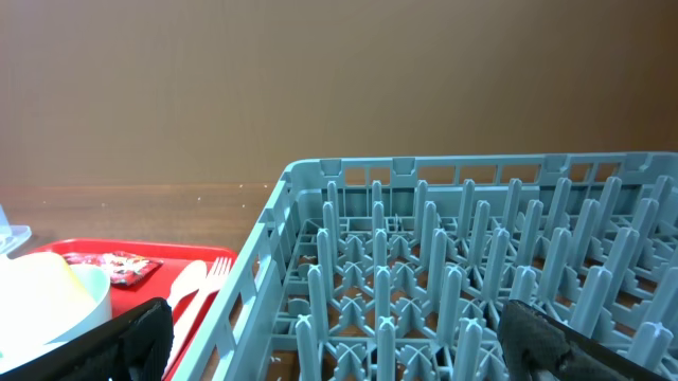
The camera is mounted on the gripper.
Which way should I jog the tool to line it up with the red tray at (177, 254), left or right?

left

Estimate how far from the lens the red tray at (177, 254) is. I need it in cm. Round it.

44

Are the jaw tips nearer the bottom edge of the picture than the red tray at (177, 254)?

yes

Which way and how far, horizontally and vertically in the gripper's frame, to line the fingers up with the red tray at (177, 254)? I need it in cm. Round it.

left 21, down 19

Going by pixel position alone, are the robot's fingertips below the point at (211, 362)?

no

